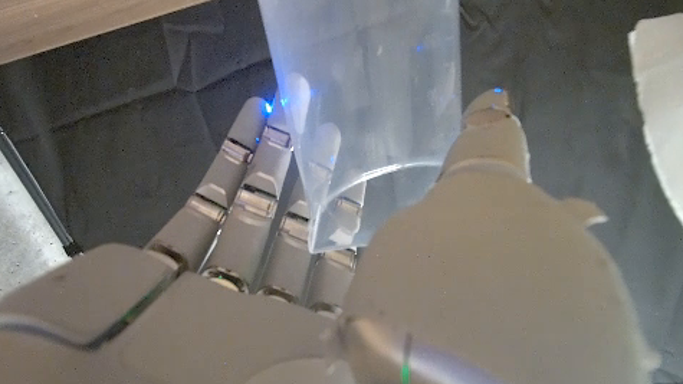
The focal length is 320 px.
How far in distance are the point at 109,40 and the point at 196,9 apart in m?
0.153

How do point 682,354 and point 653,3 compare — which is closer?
point 653,3

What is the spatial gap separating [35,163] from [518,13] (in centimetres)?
84.2

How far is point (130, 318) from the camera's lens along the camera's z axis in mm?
56

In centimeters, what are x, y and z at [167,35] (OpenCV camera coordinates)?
(-27.1, -22.2, 48.6)

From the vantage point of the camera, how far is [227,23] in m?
0.484

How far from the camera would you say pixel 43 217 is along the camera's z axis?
58.3cm

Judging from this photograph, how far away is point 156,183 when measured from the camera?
0.568m

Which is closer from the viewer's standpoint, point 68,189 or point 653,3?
point 653,3

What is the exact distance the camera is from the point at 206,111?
1.732 feet

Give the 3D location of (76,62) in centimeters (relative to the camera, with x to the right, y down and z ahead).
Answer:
(-43.6, -19.7, 49.5)

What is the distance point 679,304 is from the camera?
657 mm

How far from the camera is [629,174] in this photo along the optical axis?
1.895 feet

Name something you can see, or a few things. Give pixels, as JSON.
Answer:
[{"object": "clear plastic measuring cup", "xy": [361, 71]}]

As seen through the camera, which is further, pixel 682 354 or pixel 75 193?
pixel 682 354

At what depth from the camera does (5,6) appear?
26.4 centimetres

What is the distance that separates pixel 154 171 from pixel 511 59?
1.993ft

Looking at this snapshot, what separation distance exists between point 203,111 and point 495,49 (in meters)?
0.456
